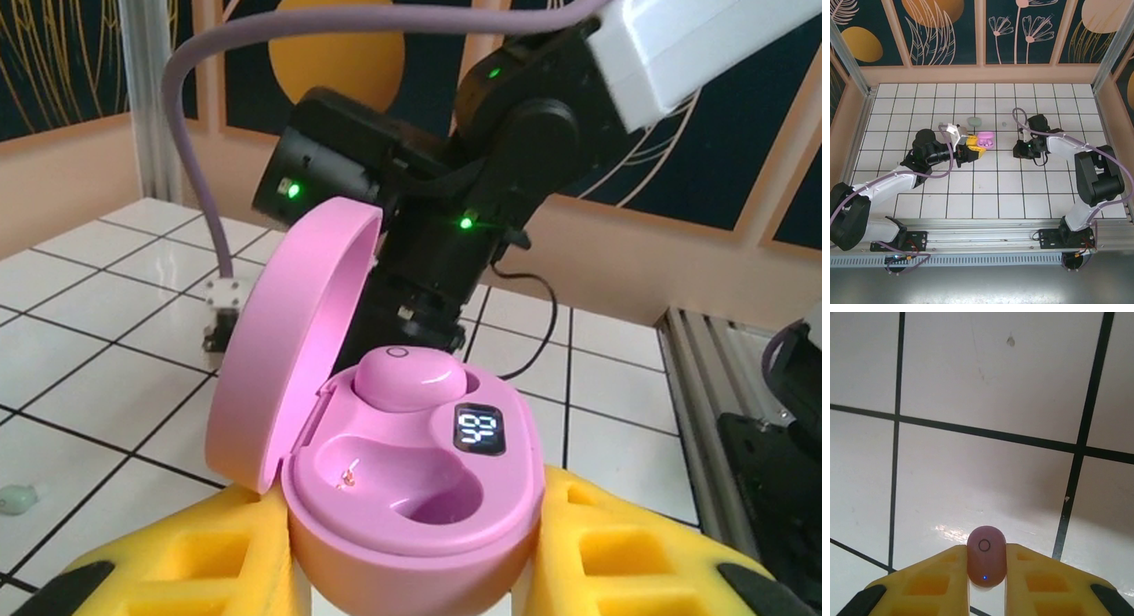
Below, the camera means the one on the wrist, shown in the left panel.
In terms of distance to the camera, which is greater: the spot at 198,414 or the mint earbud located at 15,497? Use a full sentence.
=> Between the spot at 198,414 and the mint earbud located at 15,497, the object deeper in the scene is the spot at 198,414.
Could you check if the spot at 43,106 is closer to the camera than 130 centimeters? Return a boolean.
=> true
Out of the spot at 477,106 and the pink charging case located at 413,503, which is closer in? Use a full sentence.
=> Between the pink charging case located at 413,503 and the spot at 477,106, the nearer to the camera turns out to be the pink charging case located at 413,503.
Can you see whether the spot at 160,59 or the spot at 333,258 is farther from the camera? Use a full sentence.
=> Of the spot at 160,59 and the spot at 333,258, the one with the larger depth is the spot at 160,59.
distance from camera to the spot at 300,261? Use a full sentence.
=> Along the camera's viewing axis, the spot at 300,261 is 7.2 centimeters out.
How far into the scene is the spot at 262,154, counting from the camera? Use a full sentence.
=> Looking through the camera, the spot at 262,154 is about 74.7 centimeters away.
